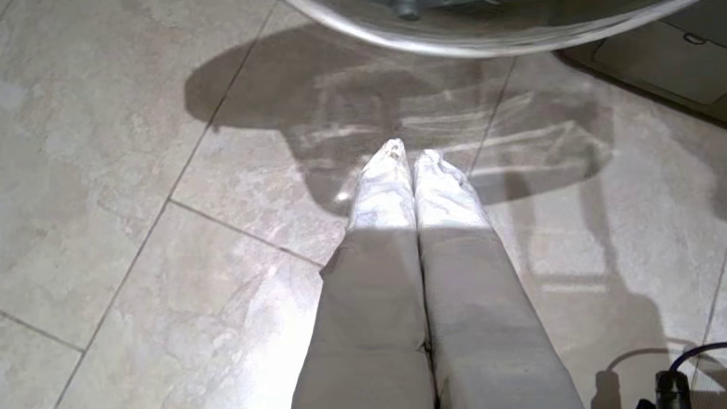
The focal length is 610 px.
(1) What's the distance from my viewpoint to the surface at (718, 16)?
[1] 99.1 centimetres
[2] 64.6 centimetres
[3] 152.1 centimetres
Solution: [2]
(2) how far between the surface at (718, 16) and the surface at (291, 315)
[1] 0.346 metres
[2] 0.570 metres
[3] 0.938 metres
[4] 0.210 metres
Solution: [2]
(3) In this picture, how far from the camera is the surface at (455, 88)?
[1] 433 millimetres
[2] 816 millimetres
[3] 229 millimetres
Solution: [2]
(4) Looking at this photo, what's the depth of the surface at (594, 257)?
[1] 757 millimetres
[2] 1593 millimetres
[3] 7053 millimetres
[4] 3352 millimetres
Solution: [1]
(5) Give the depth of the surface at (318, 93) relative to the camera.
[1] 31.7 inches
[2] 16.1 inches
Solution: [1]
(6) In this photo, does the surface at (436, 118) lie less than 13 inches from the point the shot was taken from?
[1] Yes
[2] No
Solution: [2]
